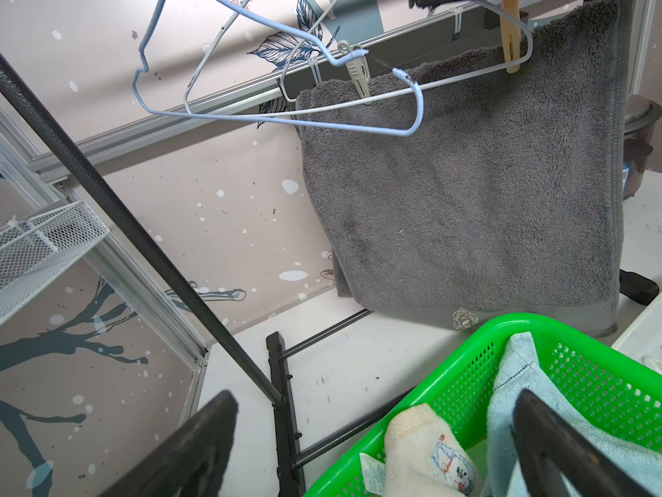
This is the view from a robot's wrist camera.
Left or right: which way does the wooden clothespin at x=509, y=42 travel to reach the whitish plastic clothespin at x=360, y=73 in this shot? Left
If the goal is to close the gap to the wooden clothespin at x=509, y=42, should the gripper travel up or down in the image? Up
